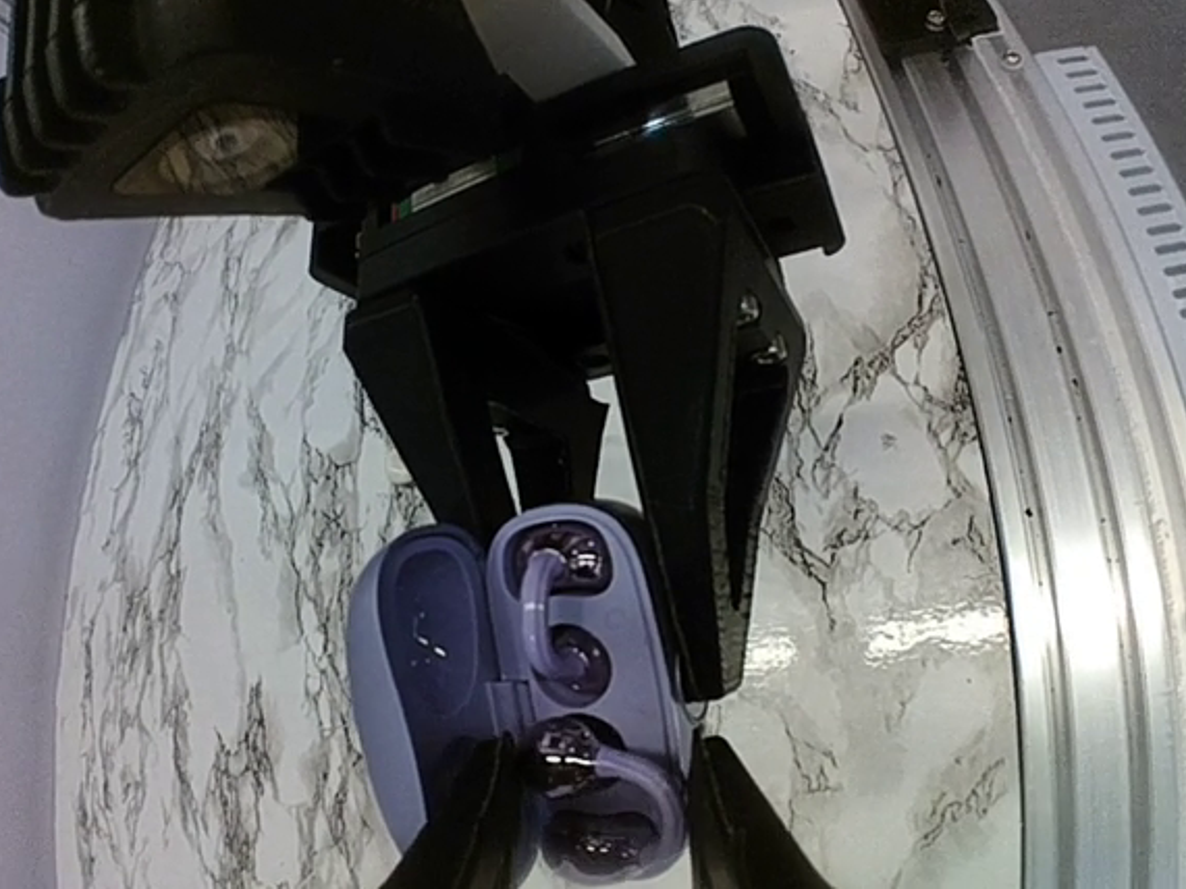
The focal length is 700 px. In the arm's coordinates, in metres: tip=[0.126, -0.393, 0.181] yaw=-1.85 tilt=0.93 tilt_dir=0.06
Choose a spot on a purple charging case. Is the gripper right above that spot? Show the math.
Purple charging case: at (443, 682)
Spot straight below the gripper: (603, 770)
Gap right in the image ≈ -0.021 m
Gap up in the image ≈ 0.013 m
Image right, in the arm's axes = (cos(yaw), sin(yaw)) = (cos(-1.85), sin(-1.85)) = (-0.276, -0.961)
Image up, in the arm's axes = (-sin(yaw), cos(yaw)) = (0.961, -0.276)
Move = gap right · image right + gap up · image up = -0.021 · (-0.276, -0.961) + 0.013 · (0.961, -0.276) = (0.018, 0.017) m
Goal = tip + move = (0.126, -0.393) + (0.018, 0.017) = (0.144, -0.376) m
Length of the move = √(0.018² + 0.017²) = 0.025 m
Lined up (within 0.02 m)? 0.025 ≥ 0.02, so no
